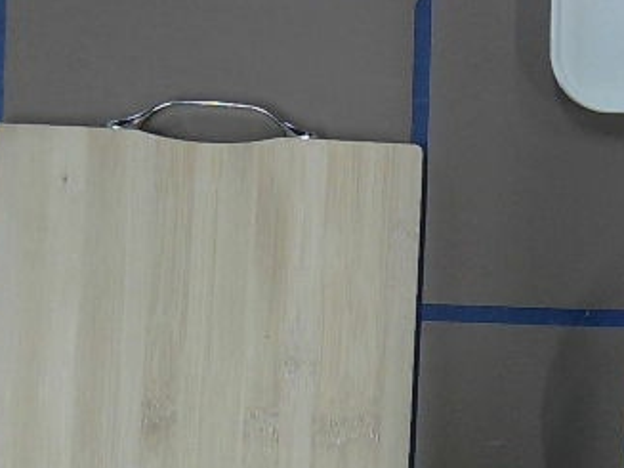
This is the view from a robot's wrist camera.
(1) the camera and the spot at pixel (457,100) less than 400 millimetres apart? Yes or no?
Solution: No.
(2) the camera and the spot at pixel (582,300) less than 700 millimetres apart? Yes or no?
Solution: Yes.
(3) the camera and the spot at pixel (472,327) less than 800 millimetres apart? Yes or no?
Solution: Yes.
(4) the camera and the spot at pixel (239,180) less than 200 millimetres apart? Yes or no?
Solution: No.
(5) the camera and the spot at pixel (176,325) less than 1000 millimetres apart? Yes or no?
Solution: Yes.
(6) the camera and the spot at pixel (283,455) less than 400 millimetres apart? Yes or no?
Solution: No.
